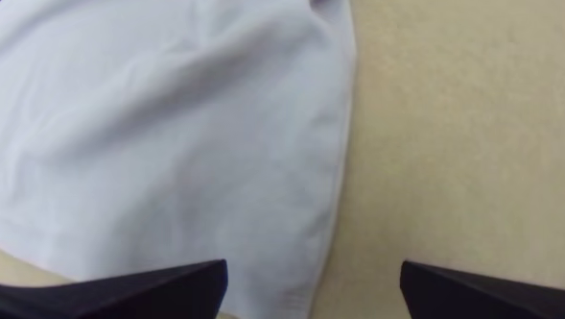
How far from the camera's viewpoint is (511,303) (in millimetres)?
49

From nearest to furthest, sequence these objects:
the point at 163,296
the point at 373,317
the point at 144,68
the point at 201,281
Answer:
1. the point at 163,296
2. the point at 201,281
3. the point at 373,317
4. the point at 144,68

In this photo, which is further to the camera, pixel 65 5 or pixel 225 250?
pixel 65 5

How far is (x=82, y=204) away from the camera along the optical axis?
5.77 inches

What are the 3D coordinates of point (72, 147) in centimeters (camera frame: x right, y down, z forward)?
(-11.3, -0.8, 15.2)

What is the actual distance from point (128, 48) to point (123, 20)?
2.2 centimetres

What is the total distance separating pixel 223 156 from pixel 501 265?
0.505 feet

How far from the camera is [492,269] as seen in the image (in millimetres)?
141

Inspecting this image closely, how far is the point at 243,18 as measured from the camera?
166 millimetres

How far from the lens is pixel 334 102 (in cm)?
15.7

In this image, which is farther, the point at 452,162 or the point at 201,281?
the point at 452,162

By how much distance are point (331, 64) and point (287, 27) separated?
0.032 m

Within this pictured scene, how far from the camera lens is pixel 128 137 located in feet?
0.502

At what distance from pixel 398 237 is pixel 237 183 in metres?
0.079

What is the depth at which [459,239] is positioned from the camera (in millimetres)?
145

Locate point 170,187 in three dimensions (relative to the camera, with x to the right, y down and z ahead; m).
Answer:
(-0.053, 0.013, 0.149)

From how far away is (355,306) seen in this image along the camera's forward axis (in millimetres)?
139

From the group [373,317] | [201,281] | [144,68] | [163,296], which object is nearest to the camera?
[163,296]

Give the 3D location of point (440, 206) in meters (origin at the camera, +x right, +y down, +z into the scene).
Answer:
(0.077, 0.022, 0.148)

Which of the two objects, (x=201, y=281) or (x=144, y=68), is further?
(x=144, y=68)

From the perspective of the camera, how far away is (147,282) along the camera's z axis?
0.069 m

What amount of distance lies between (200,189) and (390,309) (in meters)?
0.105
